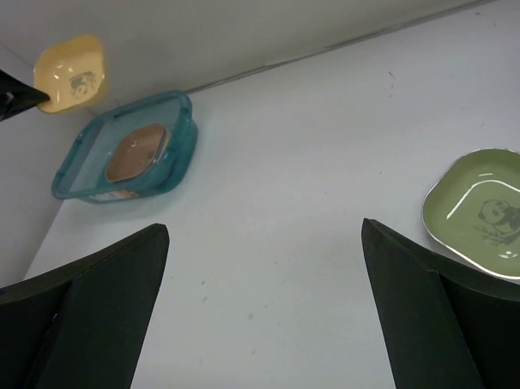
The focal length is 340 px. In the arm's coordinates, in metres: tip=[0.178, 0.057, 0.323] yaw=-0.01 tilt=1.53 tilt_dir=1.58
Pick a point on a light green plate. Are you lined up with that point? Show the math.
Light green plate: pixel (486, 209)
Going straight down, the gripper lands at: (397, 356)
Offset right in the image ≈ 0.139 m
Offset up in the image ≈ 0.145 m
Image right, in the arm's axes = (cos(yaw), sin(yaw)) = (cos(-0.01), sin(-0.01)) = (1.000, -0.010)
Image up, in the arm's axes = (-sin(yaw), cos(yaw)) = (0.010, 1.000)
Move = offset right * image right + offset up * image up = 0.139 * (1.000, -0.010) + 0.145 * (0.010, 1.000) = (0.140, 0.144) m
Target = tip + move = (0.178, 0.057) + (0.140, 0.144) = (0.318, 0.201) m
Length of the move = sqrt(0.140^2 + 0.144^2) = 0.201 m
Lined up (within 0.02 m)? 0.201 >= 0.02, so no
